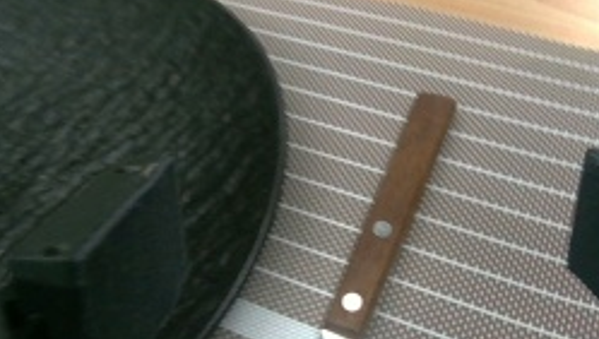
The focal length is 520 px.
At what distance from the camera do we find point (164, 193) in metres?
0.091

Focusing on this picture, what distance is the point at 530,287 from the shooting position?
0.166 metres

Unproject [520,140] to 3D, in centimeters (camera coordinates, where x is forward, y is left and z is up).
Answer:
(19.5, -8.5, 1.1)

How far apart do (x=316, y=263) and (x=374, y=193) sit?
3.4 centimetres

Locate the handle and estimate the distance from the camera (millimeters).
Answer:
[386,222], 176 millimeters

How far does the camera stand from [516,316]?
162 millimetres

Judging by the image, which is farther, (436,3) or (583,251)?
(436,3)

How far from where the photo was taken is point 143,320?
0.084m

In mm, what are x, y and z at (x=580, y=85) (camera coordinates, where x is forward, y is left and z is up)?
(204, -114, 34)

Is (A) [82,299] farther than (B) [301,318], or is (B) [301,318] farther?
(B) [301,318]

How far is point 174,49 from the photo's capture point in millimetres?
223

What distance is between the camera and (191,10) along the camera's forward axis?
0.739ft

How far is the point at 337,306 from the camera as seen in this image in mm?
165

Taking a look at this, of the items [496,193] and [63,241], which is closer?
[63,241]

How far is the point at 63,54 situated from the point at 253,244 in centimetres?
13.5

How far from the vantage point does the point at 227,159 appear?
0.623ft

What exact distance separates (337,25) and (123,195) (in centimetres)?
17.9

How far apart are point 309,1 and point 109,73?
96mm
